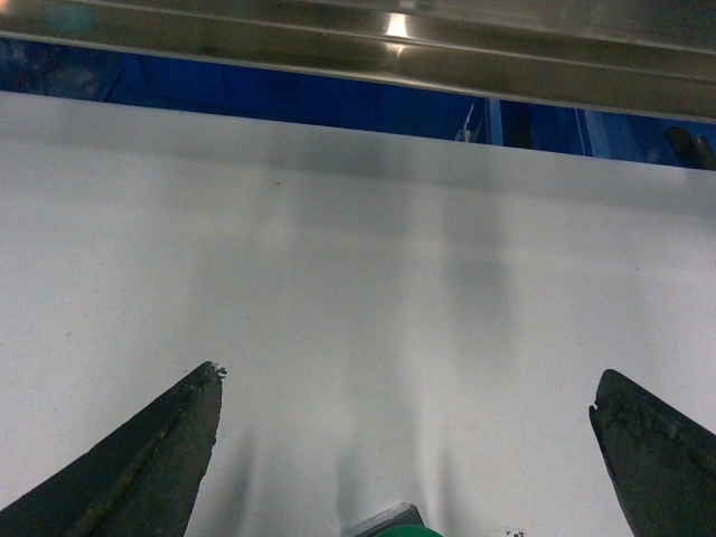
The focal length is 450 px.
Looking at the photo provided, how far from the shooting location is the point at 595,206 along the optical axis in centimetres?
28.1

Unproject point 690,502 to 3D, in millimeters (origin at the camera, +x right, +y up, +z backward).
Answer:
(53, -37, -73)

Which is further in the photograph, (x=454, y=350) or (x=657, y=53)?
(x=454, y=350)

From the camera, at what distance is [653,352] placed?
0.800ft

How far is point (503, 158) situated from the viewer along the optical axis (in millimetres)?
289

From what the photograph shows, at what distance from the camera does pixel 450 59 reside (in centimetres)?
19.2

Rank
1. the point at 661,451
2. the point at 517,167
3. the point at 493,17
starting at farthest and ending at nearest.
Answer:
the point at 517,167, the point at 493,17, the point at 661,451

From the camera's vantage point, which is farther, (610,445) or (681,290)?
(681,290)

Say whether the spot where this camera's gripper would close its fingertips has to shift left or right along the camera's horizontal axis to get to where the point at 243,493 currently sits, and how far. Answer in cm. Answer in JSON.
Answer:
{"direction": "left", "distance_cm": 6.3}

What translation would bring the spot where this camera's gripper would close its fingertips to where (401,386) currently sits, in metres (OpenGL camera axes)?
(0.008, -0.032, -0.121)

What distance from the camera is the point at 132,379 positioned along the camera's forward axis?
0.21 meters

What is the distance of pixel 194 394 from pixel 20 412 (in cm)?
17.4

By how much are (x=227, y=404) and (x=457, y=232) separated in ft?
0.51

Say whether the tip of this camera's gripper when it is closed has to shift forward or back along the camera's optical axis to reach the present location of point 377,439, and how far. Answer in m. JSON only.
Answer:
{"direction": "forward", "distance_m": 0.110}

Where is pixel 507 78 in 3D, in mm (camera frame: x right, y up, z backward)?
(62, 87, -197)

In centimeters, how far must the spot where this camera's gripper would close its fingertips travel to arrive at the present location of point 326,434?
12.4

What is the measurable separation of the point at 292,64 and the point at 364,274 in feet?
0.36

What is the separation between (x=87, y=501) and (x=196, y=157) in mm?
238

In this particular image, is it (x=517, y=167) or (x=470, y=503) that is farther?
(x=517, y=167)

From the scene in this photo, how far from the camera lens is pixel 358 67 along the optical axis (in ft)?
0.66

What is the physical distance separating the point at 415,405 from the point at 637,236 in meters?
0.18

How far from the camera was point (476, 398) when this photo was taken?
0.733ft

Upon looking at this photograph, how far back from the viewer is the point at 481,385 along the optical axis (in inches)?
8.92

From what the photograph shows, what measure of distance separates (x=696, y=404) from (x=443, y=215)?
167mm

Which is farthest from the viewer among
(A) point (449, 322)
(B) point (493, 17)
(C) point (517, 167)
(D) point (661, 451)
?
(C) point (517, 167)

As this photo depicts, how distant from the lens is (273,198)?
0.26 metres

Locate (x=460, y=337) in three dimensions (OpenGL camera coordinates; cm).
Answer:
(4.9, -3.2, -23.6)
